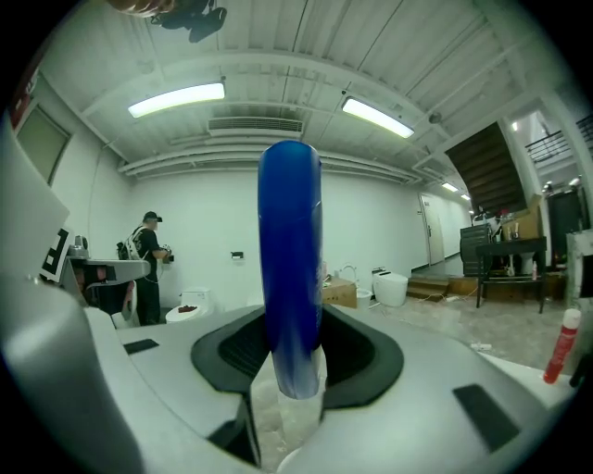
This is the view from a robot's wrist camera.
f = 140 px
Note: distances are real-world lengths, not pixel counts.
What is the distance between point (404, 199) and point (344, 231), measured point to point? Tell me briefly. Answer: Straight line: 2.20 m.
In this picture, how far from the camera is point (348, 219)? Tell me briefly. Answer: Looks like 2.52 m.
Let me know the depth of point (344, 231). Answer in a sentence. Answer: I'd say 2.46 m.
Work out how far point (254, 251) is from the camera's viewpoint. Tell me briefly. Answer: 2.07 m from the camera.
